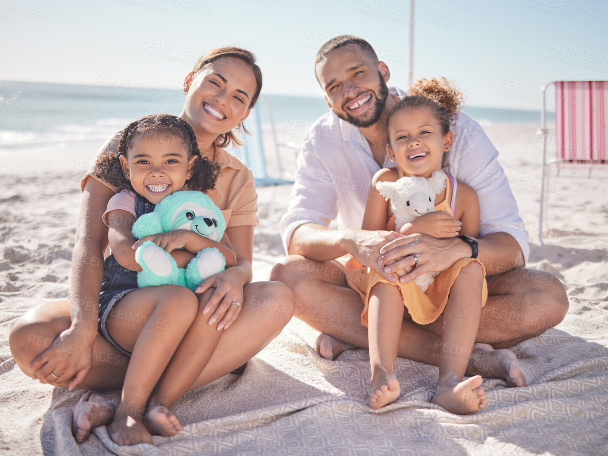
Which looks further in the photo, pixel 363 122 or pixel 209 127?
pixel 363 122

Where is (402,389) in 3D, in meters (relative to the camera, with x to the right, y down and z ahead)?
(0.45, 0.74, 2.25)

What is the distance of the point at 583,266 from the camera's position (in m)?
3.89

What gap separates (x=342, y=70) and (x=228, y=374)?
1771 millimetres

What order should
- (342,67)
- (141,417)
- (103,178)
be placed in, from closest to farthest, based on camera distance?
(141,417) → (103,178) → (342,67)

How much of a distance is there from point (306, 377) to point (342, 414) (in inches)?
17.0

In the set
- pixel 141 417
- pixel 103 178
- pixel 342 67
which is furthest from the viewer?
pixel 342 67

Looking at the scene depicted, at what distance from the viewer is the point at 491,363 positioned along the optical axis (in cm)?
229

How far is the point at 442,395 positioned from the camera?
1.99 m

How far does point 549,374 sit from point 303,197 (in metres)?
1.62

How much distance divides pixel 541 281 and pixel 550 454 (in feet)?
3.12

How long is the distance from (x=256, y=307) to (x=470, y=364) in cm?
108

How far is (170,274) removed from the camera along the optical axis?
76.2 inches

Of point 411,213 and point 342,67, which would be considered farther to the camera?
point 342,67

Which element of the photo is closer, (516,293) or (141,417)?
(141,417)

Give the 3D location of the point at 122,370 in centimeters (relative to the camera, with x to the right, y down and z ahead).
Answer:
(-76, 59, 208)

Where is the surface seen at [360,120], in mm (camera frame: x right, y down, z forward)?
(325, -619, 2847)

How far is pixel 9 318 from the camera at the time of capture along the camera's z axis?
2.92 meters

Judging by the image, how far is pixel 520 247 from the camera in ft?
8.32

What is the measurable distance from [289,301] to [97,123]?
18.7 m

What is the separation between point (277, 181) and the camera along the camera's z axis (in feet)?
19.8

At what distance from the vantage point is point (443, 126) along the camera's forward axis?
8.31ft

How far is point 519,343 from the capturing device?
8.63 ft
